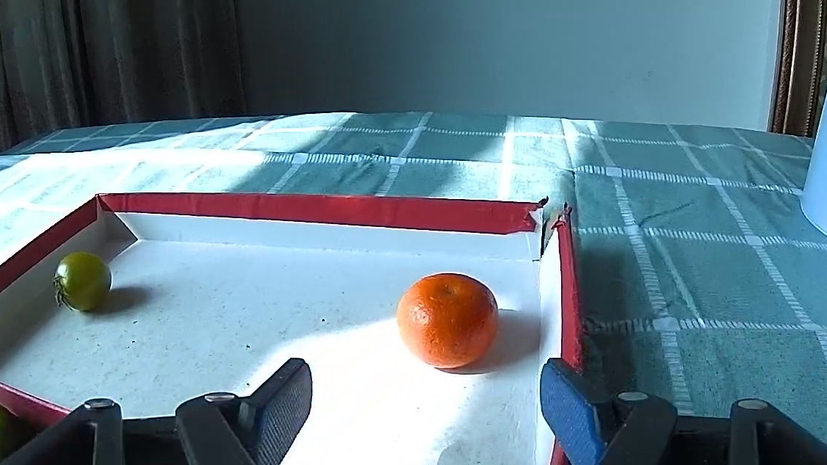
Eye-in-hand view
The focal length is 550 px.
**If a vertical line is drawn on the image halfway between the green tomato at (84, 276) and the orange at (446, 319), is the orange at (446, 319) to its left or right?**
Right

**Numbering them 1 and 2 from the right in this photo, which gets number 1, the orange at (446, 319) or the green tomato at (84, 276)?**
The orange

